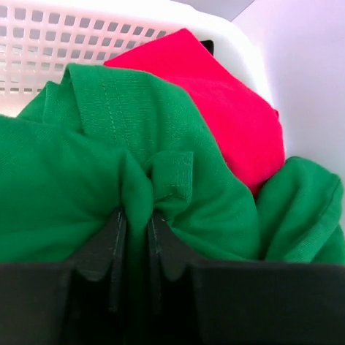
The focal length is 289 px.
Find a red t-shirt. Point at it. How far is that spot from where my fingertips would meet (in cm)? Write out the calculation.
Where the fingertips would meet: at (137, 214), depth ≈ 14.9 cm
Red t-shirt: at (228, 95), depth ≈ 16.7 cm
Ahead = object depth − fingertip depth = 16.7 − 14.9 = 1.8 cm
Right of the fingertips ≈ 5.3 cm
Down from the fingertips ≈ -6.7 cm
Distance = √(ahead² + right² + down²) = √(1.8² + 5.3² + (-6.7)²) = 8.7 cm
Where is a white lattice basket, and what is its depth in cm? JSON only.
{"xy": [52, 29], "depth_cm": 19.1}
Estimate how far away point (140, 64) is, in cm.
20.6
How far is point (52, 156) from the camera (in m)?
0.118
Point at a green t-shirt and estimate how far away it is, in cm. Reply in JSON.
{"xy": [38, 161], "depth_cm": 11.6}
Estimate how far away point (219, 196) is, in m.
0.134
